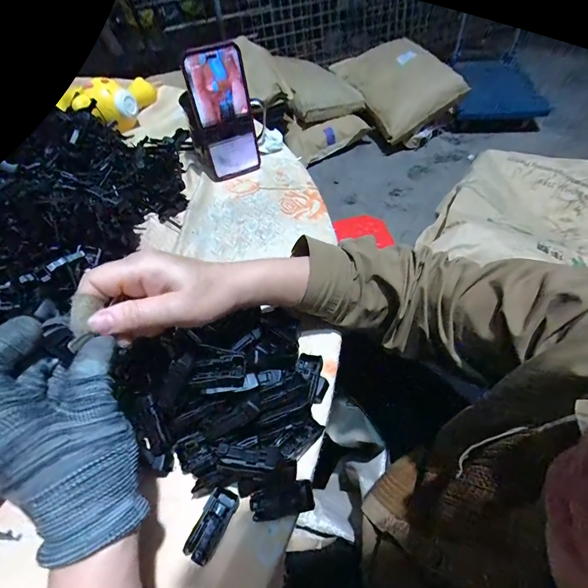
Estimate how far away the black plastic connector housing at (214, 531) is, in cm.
24.0
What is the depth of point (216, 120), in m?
0.440
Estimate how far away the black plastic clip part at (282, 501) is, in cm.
25.0
